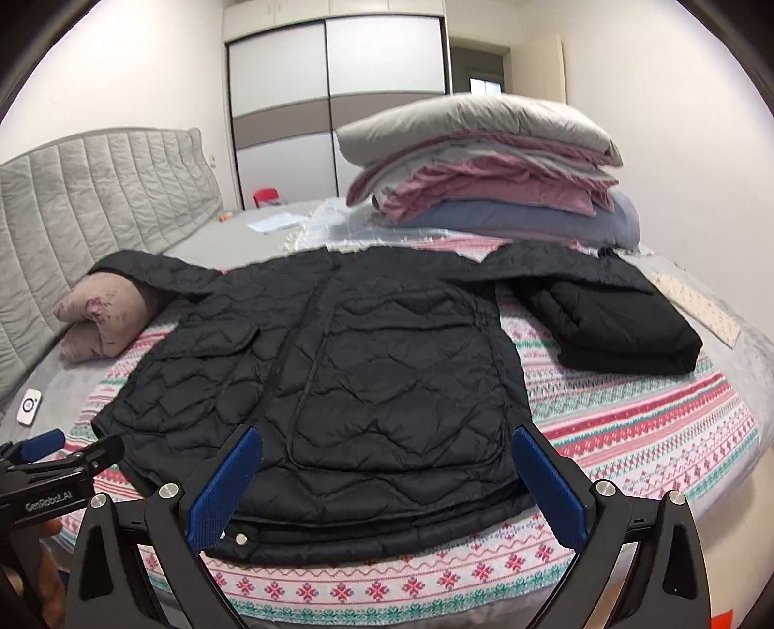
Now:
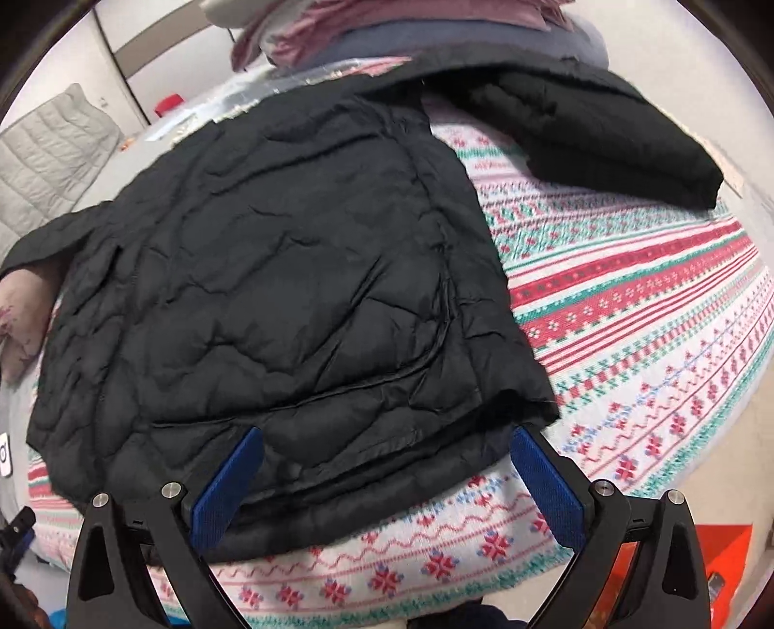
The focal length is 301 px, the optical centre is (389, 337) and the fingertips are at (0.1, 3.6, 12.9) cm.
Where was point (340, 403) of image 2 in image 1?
[445, 475]
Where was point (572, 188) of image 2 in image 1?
[583, 372]
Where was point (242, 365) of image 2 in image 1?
[390, 447]
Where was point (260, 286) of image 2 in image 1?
[401, 406]
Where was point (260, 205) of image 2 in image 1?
[393, 353]
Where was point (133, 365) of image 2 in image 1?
[278, 424]
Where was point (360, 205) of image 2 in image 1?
[462, 376]
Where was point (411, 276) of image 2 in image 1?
[488, 420]
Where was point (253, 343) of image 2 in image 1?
[398, 436]
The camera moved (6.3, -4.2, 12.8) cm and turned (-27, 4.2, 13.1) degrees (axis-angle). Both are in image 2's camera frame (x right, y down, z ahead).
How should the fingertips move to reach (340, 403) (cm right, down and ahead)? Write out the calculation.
Match in image 1: (445, 475)
Lens distortion: too large to triangulate
Estimated depth ≈ 13.0 cm
Right of the camera ≈ -2.1 cm
Down from the camera ≈ 3.0 cm
Offset = (right, down, depth) − fingertips = (-2.1, 3.0, 13.0) − (0.1, 3.6, 12.9) = (-2.2, -0.6, 0.1) cm
Would the fingertips close on that exact spot? maybe
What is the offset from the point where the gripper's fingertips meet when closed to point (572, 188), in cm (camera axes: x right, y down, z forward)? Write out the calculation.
Match in image 1: (583, 372)
Lens distortion: too large to triangulate
Estimated depth ≈ 19.5 cm
Right of the camera ≈ 15.4 cm
Down from the camera ≈ -12.5 cm
Offset = (right, down, depth) − fingertips = (15.4, -12.5, 19.5) − (0.1, 3.6, 12.9) = (15.3, -16.1, 6.6) cm
Would the fingertips close on that exact spot? no
